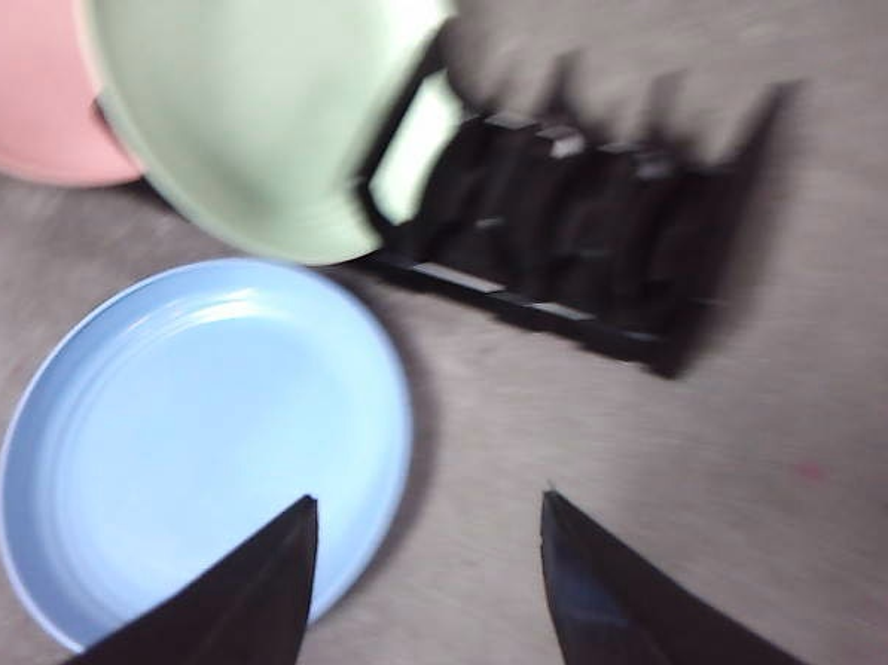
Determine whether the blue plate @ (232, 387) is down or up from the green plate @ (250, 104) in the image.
down
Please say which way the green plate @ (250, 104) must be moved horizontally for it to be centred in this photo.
right
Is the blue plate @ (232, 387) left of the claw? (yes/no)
yes
